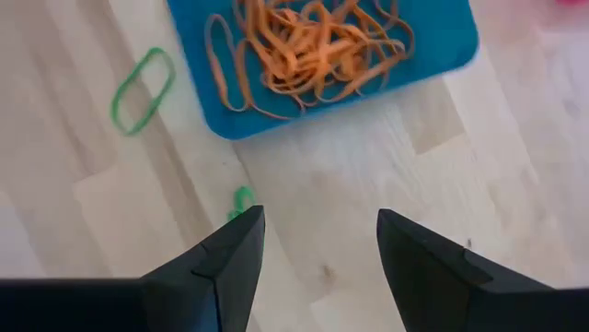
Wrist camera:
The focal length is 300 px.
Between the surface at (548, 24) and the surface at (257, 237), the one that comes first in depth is the surface at (257, 237).
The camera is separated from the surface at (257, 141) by 25.2 cm.
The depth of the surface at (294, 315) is 25.6 cm.
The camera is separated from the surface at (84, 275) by 24.7 cm.
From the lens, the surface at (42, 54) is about 24.2 cm away.
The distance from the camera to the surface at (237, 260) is 7.2 cm.
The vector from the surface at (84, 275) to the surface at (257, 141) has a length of 18.2 cm.
